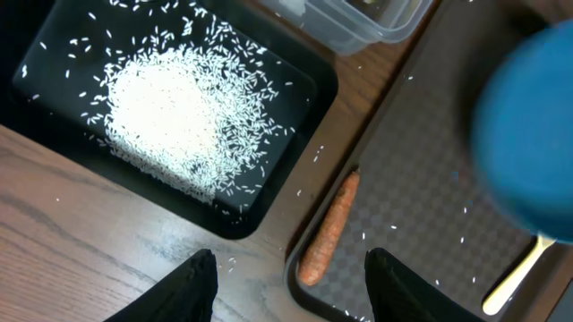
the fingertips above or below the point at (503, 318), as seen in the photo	above
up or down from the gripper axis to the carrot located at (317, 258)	down
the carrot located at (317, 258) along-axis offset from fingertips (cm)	15.1
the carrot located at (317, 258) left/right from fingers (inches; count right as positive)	1.2
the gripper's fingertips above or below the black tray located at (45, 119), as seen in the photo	below
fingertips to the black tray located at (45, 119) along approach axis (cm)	18.6
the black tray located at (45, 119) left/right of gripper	left
